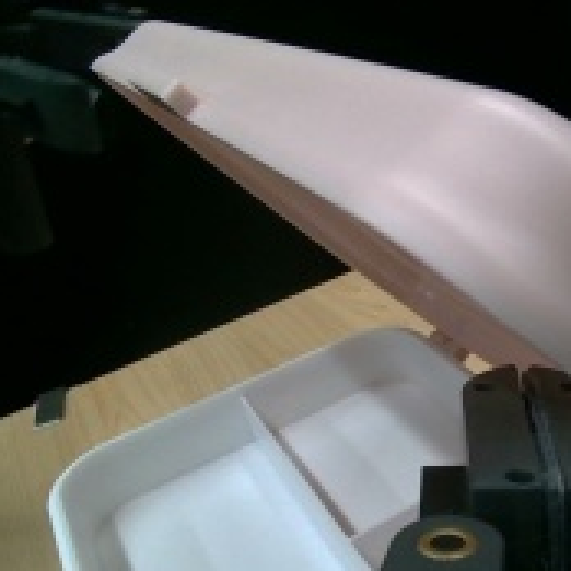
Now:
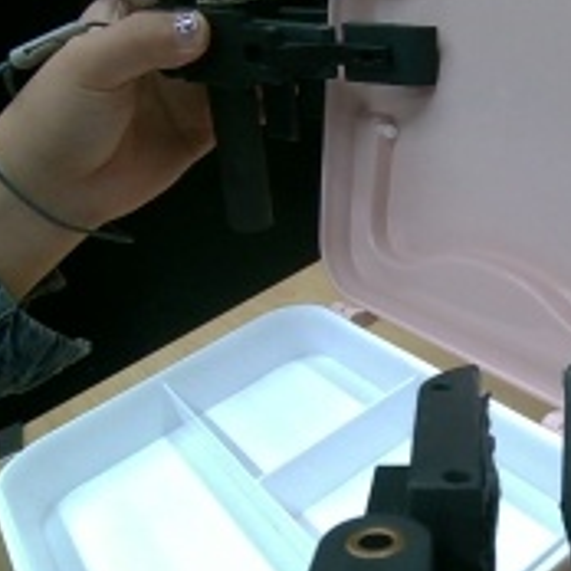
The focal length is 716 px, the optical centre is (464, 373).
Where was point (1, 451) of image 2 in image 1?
[41, 416]
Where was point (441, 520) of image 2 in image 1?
on the gripper
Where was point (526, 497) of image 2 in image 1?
out of view
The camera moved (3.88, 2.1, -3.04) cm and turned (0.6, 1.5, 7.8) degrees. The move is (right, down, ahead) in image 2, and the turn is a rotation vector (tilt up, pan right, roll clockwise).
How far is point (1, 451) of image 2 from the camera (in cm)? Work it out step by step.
Match in image 1: (41, 416)
Lens distortion: small
Corrected for the turn = (41, 416) rotated by (-0.6, -1.5, -7.8) degrees = (25, 484)
Shift in y = 484 - 451 = 33 px
Pixels from centre = 484 - 373 = 111 px
Depth = (focal length * move down - pixels from centre * move ahead) / shift = (716 * 2.1 - 111 * (-3.04)) / 33 = (1503.6 - (-337.44)) / 33 = 1841.04 / 33 = 55.8 cm
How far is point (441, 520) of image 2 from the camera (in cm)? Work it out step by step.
Match in image 1: it moves with the camera, so can't triangulate
Depth: about 7.4 cm
